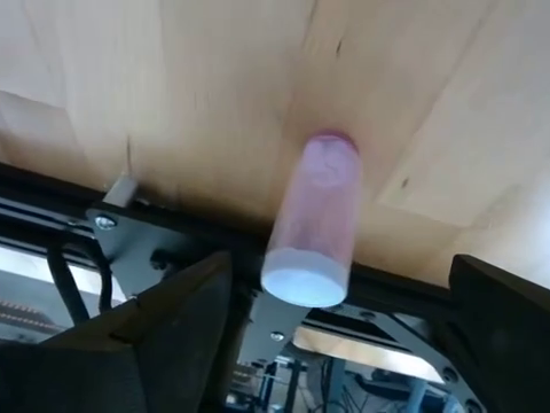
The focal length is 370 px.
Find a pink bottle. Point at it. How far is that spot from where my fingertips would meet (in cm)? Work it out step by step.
Where the fingertips would meet: pixel (341, 274), depth ≈ 11.0 cm
Pink bottle: pixel (313, 220), depth ≈ 12.0 cm
Forward = object depth - fingertip depth = 12.0 - 11.0 = 1.0 cm
Right of the fingertips ≈ -0.8 cm
Down from the fingertips ≈ -1.5 cm
Distance = √(forward² + right² + down²) = √(1.0² + (-0.8)² + (-1.5)²) = 2.0 cm
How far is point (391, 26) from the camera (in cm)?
10.8
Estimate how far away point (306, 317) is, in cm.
25.5
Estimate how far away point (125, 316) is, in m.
0.068
